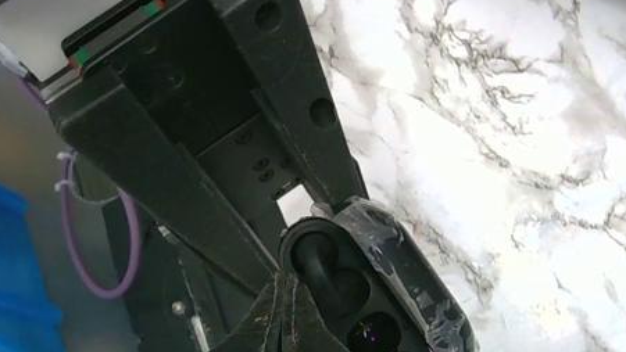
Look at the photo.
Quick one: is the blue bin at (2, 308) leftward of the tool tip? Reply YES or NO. YES
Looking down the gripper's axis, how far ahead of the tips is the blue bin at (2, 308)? 14.6cm
